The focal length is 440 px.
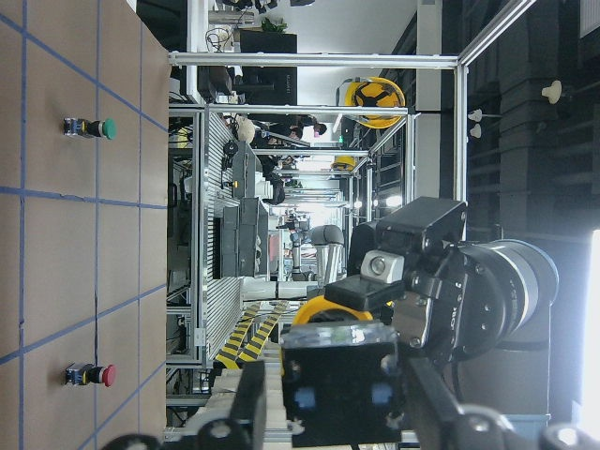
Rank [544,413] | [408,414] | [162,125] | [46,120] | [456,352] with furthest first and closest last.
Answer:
[162,125] → [46,120] → [544,413] → [456,352] → [408,414]

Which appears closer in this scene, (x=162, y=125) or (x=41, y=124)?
(x=41, y=124)

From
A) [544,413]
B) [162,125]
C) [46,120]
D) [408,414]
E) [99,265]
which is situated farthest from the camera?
[162,125]

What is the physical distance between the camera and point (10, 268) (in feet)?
2.029

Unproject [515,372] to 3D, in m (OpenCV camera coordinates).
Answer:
(0.182, 0.130, 0.383)

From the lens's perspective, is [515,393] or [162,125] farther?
[162,125]

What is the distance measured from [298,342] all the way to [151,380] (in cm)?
111.6

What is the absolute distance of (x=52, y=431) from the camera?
2.345 feet

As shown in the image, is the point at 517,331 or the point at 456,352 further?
the point at 517,331

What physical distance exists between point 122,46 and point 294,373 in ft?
3.385

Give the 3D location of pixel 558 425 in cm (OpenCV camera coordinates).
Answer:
(6.0, 4.8, 10.5)

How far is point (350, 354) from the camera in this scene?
140 mm

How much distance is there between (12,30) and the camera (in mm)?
621

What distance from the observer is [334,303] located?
23.1cm

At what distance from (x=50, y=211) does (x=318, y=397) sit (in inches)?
28.31

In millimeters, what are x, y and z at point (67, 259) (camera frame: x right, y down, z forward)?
(-419, 61, 763)

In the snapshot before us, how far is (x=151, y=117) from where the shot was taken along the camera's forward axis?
3.759 ft

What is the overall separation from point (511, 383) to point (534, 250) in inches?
4.88

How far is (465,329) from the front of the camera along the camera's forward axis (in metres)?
0.278

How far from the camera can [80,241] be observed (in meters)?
0.806

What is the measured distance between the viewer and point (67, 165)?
0.767m

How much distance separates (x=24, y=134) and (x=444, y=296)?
659 mm

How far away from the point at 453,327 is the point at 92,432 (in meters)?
0.831
